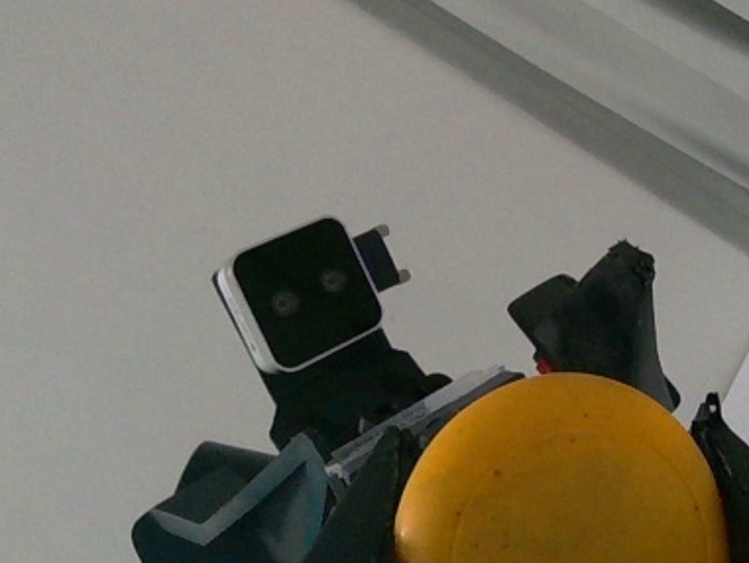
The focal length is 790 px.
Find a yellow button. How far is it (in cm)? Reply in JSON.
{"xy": [557, 548], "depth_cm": 7.7}
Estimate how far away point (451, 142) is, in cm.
86.9
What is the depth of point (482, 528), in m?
0.077
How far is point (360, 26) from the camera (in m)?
0.861
